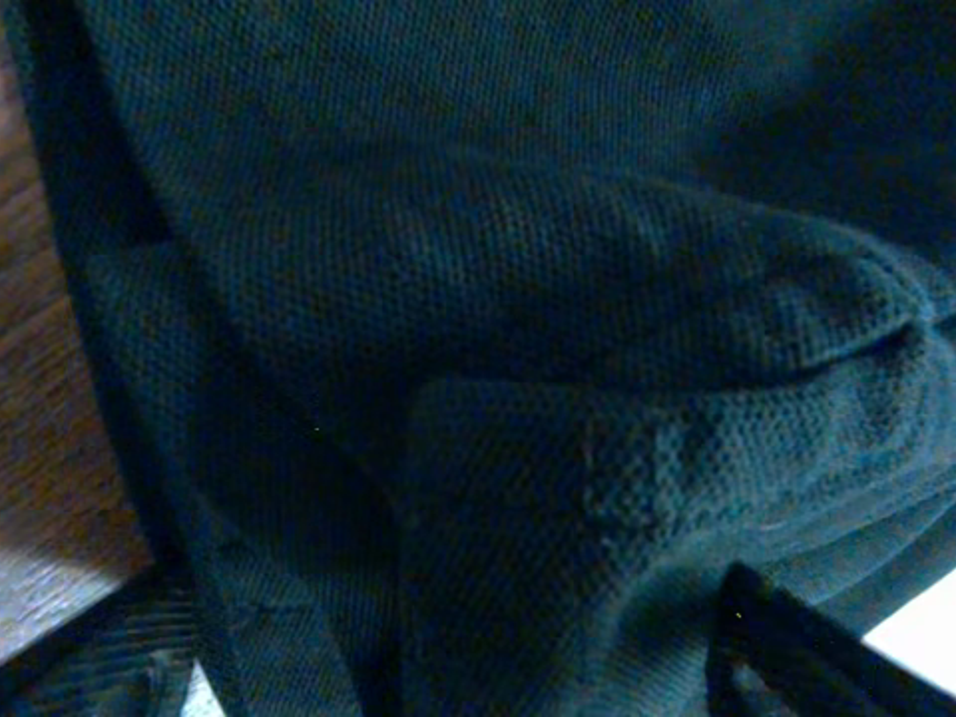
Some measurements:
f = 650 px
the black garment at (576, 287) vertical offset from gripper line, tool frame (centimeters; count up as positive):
4.6
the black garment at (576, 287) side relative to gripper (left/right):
right
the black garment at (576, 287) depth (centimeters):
7.8
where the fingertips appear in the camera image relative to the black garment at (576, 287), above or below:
below
